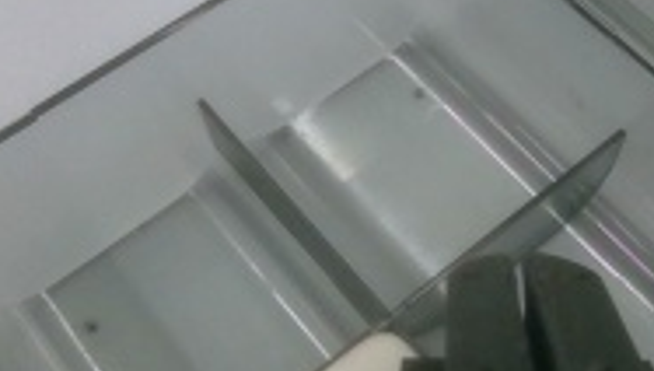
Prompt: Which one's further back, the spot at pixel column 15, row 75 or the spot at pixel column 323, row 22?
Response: spot at pixel column 15, row 75

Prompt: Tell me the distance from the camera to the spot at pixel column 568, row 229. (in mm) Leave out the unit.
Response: 161

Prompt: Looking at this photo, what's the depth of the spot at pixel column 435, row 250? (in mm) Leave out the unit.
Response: 164

